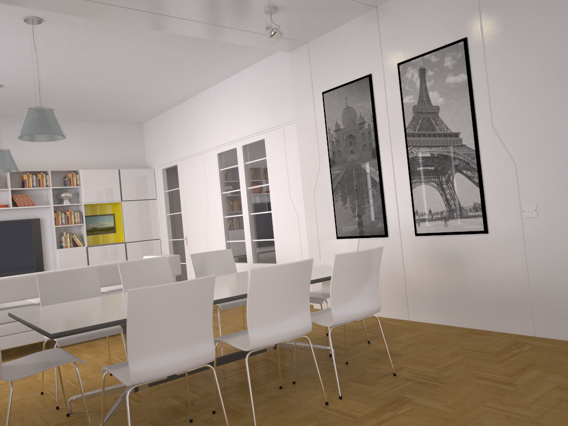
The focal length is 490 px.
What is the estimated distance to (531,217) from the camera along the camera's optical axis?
4080 millimetres

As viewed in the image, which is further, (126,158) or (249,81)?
(126,158)

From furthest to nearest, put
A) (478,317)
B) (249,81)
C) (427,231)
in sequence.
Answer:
(249,81), (427,231), (478,317)

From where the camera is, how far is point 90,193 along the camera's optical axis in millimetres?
9422

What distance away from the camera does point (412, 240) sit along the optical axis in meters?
5.04

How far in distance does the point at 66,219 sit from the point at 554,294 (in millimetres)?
8119

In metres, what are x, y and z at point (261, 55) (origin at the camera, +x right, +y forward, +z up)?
(-0.32, 6.92, 2.08)

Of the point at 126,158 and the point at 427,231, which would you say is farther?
the point at 126,158

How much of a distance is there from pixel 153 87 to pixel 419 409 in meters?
6.62

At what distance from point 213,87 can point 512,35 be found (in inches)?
203

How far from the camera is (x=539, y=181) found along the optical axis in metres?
4.02

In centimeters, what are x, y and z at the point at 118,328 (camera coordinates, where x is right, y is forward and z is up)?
(-128, 380, -97)

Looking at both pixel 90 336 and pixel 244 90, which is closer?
pixel 90 336

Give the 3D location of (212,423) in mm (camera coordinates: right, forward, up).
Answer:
(-433, 2965, -1331)

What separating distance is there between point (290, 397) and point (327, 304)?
104cm

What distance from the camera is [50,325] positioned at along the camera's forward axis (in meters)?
2.74

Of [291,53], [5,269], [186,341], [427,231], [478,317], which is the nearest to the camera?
[186,341]

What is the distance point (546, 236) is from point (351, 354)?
1.86 meters

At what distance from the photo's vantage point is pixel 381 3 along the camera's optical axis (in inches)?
202

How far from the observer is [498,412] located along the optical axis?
8.96ft

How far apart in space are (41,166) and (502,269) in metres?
8.28

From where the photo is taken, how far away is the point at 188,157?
9023 mm

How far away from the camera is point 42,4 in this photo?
445cm
